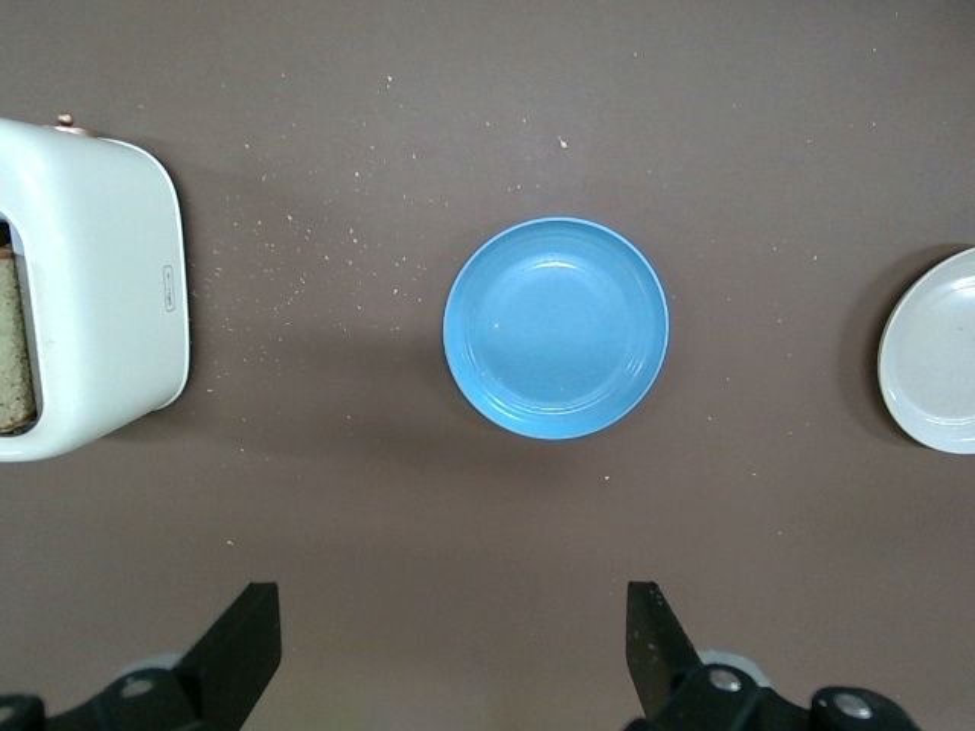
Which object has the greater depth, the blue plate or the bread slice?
The blue plate
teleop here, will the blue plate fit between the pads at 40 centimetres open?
Yes
